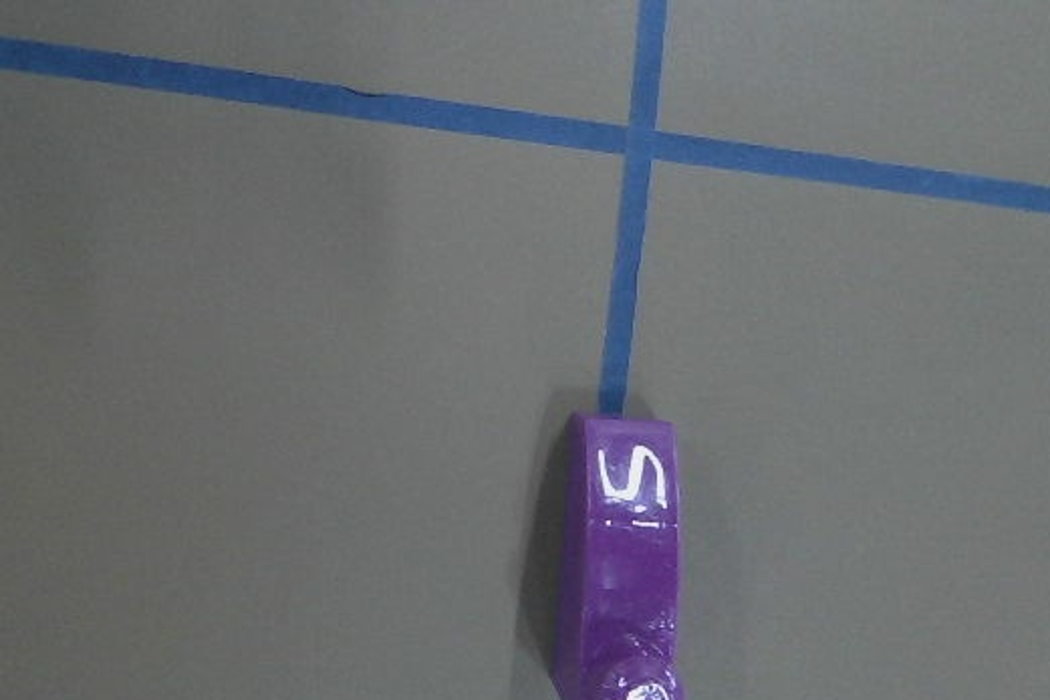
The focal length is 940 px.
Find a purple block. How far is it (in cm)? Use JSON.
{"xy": [621, 565], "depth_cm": 29.4}
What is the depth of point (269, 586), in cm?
31.4
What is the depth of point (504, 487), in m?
0.33
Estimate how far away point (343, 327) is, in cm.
31.6
